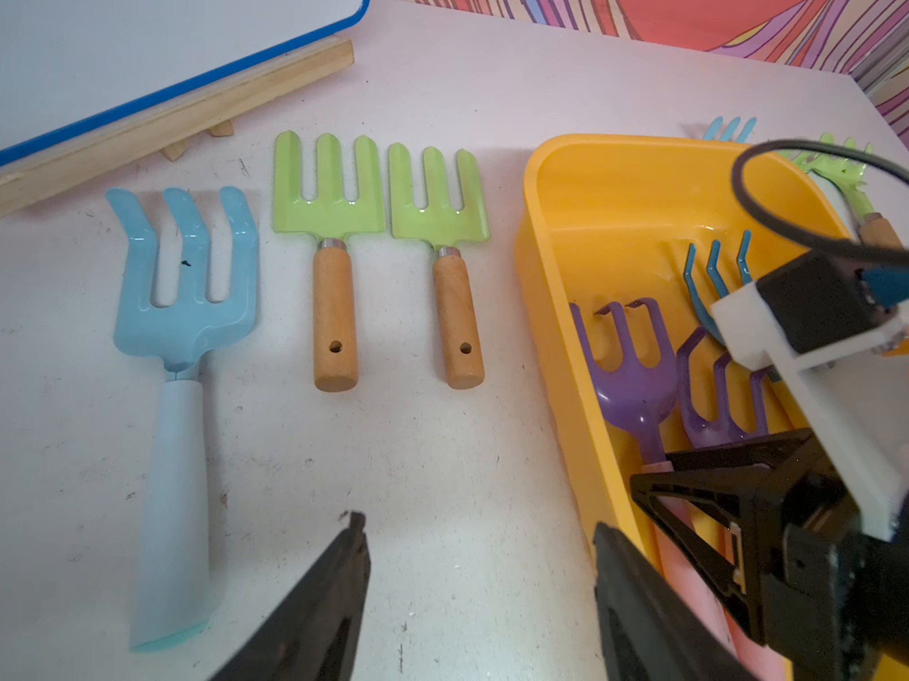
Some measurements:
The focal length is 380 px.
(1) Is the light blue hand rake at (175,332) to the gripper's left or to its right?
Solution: left
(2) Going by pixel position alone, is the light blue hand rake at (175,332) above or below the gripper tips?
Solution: above
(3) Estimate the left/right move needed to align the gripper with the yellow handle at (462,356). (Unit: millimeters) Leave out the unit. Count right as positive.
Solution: -7
